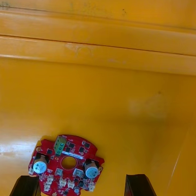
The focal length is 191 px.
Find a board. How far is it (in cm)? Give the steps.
Pixel: (66, 166)
Endpoints: (33, 153), (97, 179)
Size in the image = √((97 - 33)² + (179 - 153)²) = 69 px
Real size ≈ 9.1 cm
Distance = focal length · real size / size in the image = 191 · 9.1 / 69 = 25.2 cm
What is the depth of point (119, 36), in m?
0.13
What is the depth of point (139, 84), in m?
0.22
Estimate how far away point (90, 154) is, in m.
0.24
